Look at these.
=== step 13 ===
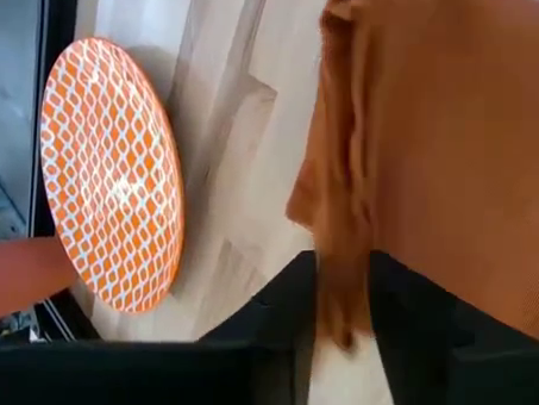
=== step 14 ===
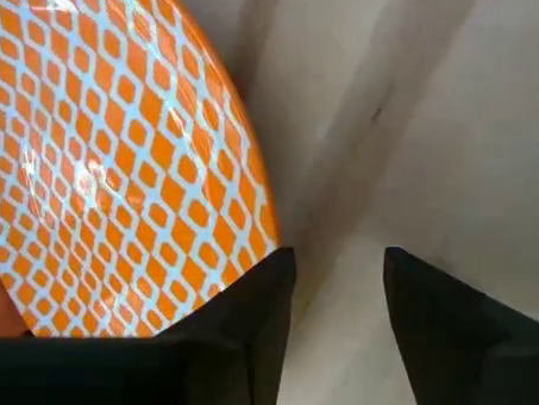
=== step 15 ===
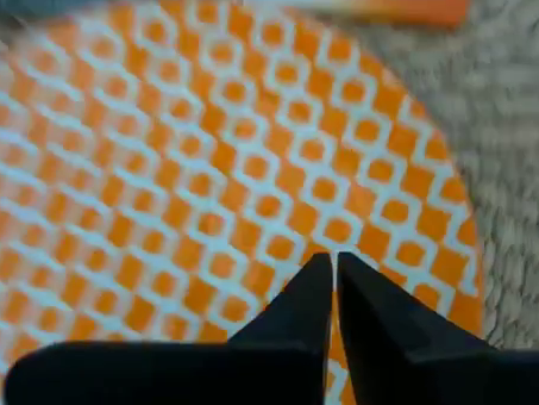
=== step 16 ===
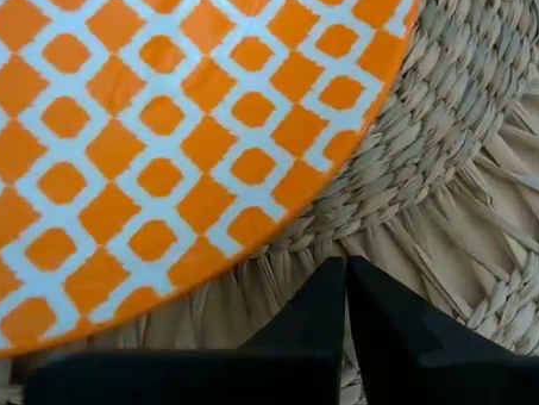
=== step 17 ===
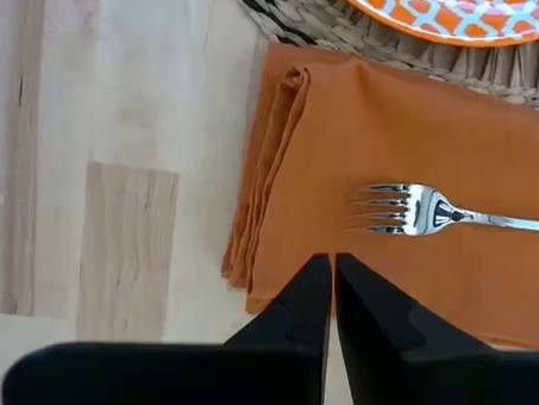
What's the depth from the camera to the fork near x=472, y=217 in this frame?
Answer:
around 164 millimeters
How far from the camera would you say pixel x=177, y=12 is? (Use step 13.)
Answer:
around 215 millimeters
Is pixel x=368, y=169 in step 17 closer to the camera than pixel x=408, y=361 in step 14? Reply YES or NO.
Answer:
NO
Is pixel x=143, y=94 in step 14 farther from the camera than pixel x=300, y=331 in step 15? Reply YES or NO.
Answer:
YES
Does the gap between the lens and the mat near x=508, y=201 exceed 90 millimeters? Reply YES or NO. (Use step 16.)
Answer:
YES
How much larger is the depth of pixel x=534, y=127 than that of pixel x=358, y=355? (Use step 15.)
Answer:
around 85 millimeters
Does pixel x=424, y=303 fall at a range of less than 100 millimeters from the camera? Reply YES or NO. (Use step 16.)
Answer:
YES
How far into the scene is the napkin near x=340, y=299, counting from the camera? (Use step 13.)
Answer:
around 116 millimeters
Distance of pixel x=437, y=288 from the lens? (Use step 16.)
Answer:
around 113 millimeters
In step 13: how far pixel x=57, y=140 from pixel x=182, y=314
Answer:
around 186 millimeters
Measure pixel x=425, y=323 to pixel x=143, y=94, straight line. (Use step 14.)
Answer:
around 106 millimeters
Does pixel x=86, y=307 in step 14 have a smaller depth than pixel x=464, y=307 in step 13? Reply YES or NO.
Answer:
NO
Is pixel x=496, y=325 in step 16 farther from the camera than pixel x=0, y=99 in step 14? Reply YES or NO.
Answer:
NO
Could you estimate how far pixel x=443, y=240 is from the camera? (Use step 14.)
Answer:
around 87 millimeters
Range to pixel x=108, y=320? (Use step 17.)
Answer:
around 183 millimeters
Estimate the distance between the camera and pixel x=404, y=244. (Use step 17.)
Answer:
around 164 millimeters
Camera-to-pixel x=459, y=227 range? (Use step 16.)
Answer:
around 118 millimeters
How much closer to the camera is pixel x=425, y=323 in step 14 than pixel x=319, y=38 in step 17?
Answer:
87 millimeters
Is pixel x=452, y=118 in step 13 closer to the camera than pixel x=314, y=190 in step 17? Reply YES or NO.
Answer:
YES
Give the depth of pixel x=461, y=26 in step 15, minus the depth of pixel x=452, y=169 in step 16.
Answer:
52 millimeters
